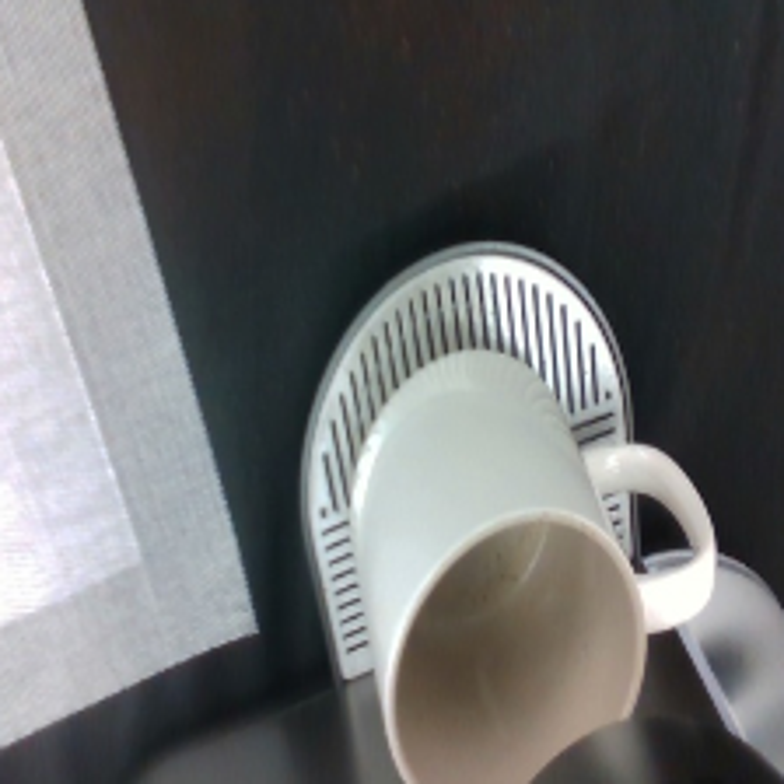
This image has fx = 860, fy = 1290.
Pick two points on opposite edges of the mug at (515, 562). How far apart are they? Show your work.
True span ~ 13.3 cm
Edge pixels: (364, 588), (713, 530)
Span in the image = sqrt((713 - 364)**2 + (588 - 530)**2) = 354 px
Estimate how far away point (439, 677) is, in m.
0.367
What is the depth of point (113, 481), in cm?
37.8
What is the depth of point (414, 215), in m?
0.363
